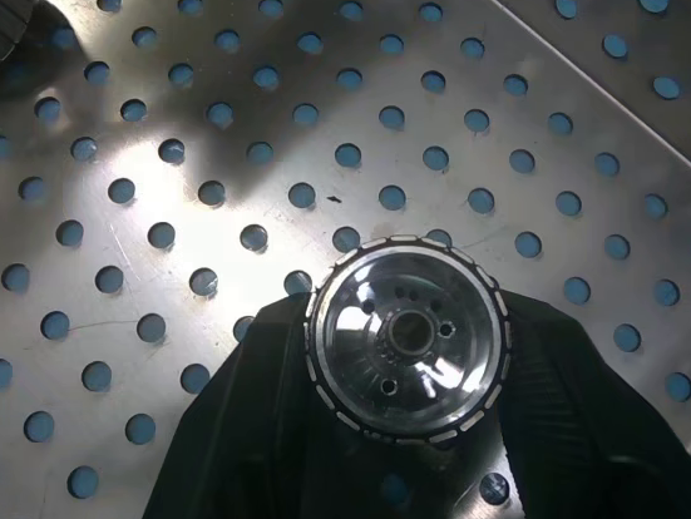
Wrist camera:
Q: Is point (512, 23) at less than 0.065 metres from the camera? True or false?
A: false
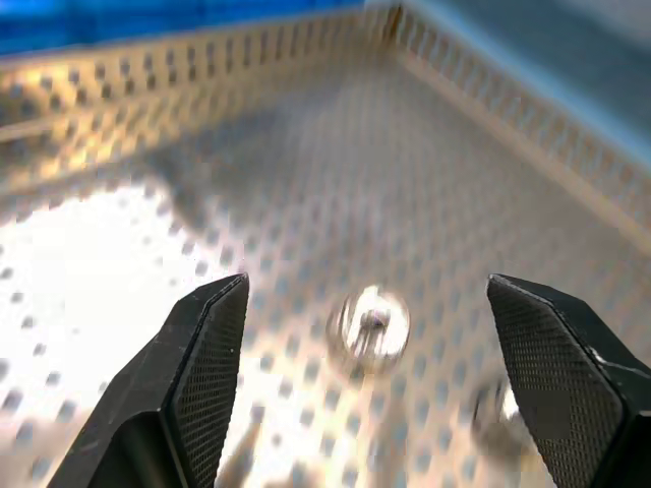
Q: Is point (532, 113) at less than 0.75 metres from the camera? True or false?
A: true
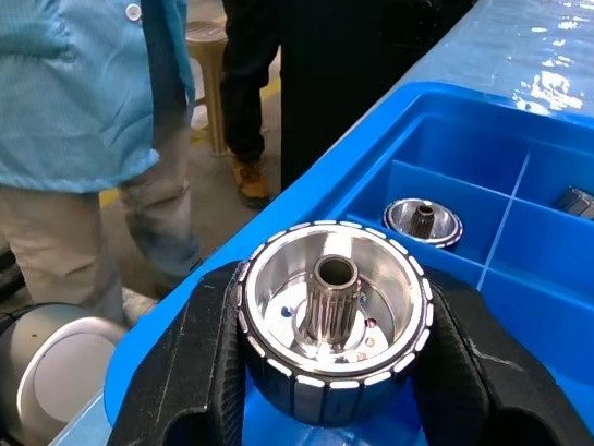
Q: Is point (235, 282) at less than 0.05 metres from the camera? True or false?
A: false
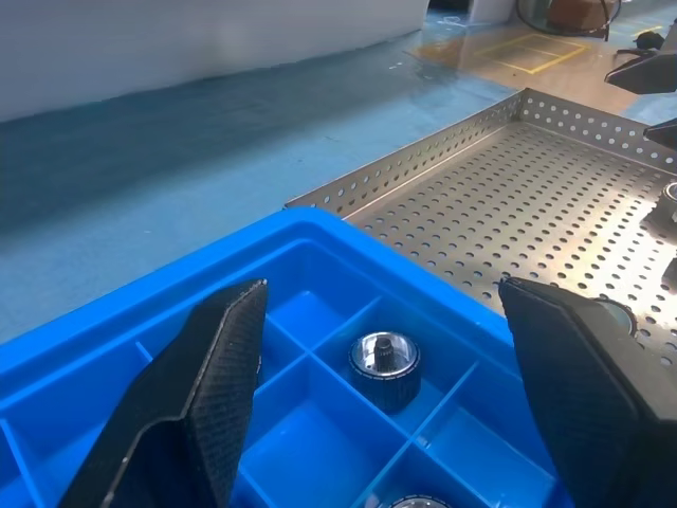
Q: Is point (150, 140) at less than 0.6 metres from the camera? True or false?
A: true
